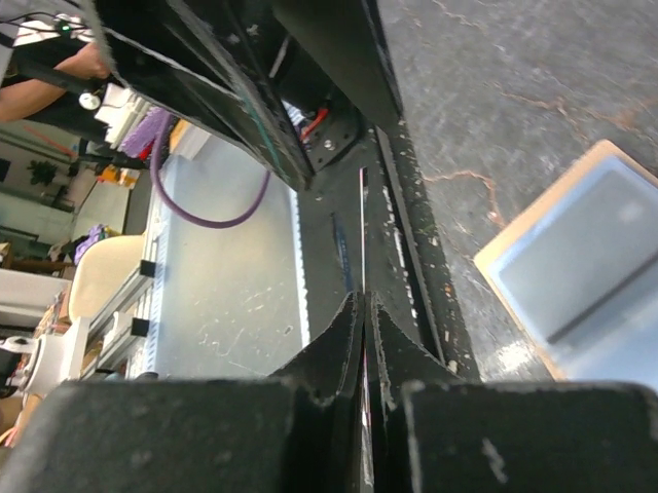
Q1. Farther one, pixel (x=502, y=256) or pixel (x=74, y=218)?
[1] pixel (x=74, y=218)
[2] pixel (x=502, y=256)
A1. [1] pixel (x=74, y=218)

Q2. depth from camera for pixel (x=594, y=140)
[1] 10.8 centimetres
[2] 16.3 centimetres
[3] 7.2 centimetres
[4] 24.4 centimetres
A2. [4] 24.4 centimetres

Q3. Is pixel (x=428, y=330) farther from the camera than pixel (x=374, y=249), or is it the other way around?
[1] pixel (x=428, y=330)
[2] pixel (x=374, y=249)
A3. [2] pixel (x=374, y=249)

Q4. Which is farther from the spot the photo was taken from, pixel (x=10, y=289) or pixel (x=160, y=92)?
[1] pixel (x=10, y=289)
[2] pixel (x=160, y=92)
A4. [1] pixel (x=10, y=289)

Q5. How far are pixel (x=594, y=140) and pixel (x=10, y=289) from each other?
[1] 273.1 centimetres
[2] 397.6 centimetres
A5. [2] 397.6 centimetres

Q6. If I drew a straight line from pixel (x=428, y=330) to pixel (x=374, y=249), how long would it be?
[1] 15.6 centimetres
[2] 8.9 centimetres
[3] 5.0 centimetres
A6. [2] 8.9 centimetres

